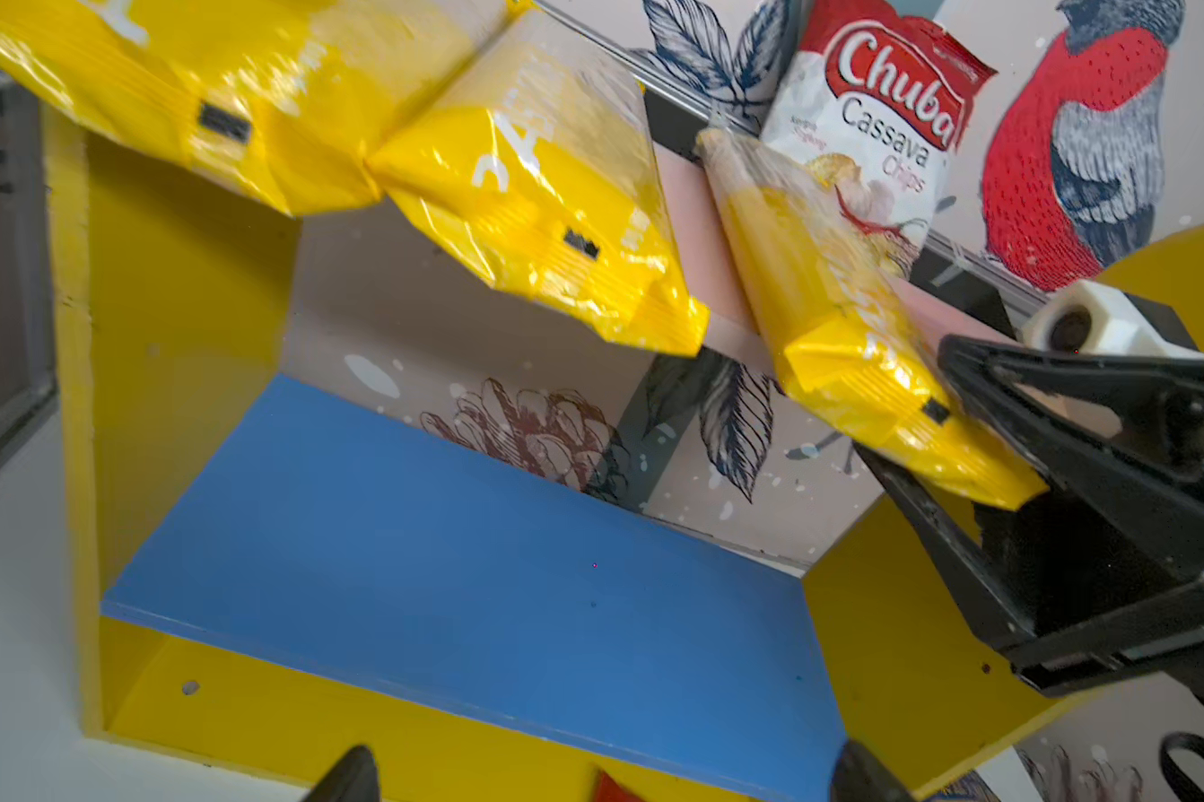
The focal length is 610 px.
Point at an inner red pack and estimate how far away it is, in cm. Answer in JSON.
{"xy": [883, 82], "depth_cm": 46.4}
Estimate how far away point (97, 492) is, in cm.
26.1
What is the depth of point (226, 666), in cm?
42.9
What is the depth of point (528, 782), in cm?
46.9
